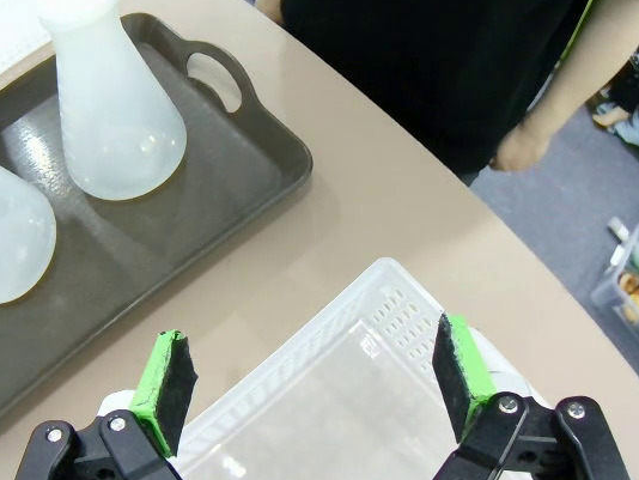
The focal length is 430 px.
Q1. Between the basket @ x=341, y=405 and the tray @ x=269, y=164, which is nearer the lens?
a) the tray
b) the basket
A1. b)

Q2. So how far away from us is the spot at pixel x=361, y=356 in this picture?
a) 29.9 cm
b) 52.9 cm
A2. a)

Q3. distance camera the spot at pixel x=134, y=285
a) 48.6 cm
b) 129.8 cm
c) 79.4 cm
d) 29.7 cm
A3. d)

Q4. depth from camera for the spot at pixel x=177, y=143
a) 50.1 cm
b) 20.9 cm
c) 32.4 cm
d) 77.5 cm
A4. c)

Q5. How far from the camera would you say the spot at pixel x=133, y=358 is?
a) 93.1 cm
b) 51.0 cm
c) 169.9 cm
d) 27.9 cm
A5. d)

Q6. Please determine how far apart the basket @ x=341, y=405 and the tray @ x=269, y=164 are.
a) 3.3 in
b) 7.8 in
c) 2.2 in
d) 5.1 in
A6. b)

